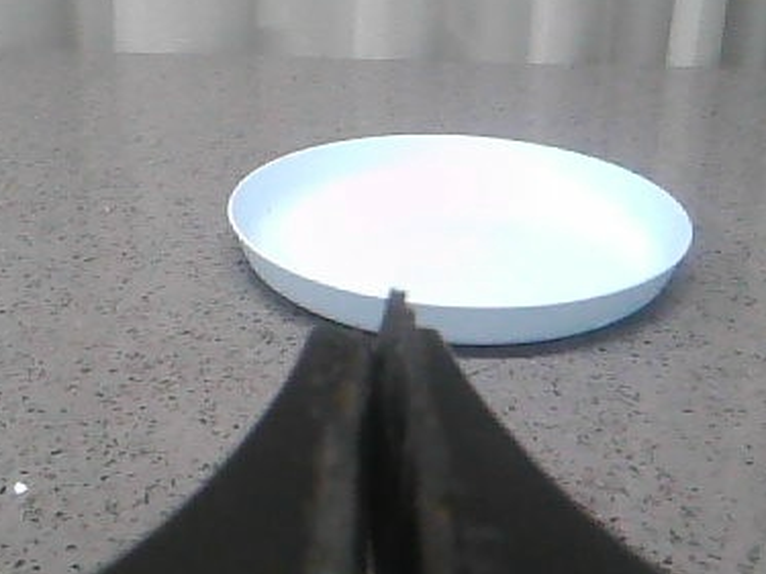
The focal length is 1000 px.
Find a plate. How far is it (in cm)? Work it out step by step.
Location: (511, 242)
Opposite edges: (228, 215), (680, 261)
Span in the image = √((680 - 228)² + (261 - 215)²) = 454 px
Physical span ≈ 17.5 cm
Distance = focal length × physical span / span in the image = 1000 × 17.5 / 454 = 38.5 cm
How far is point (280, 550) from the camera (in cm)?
7.1
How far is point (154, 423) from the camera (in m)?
0.292
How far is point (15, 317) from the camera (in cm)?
35.2
